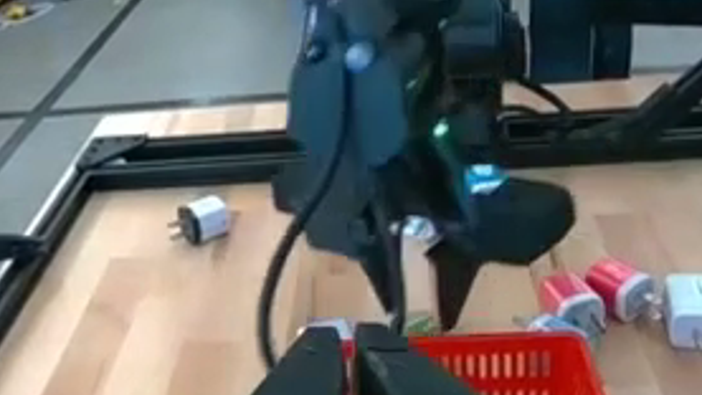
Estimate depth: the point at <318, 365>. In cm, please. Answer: 9.1
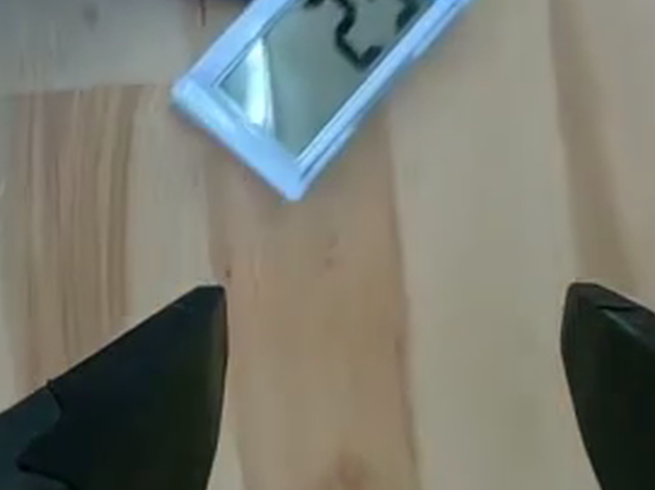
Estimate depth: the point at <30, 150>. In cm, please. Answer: 16.5
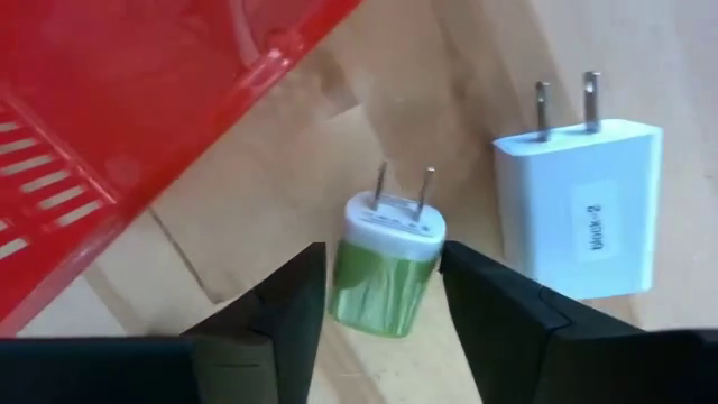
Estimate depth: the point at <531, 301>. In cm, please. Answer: 6.9
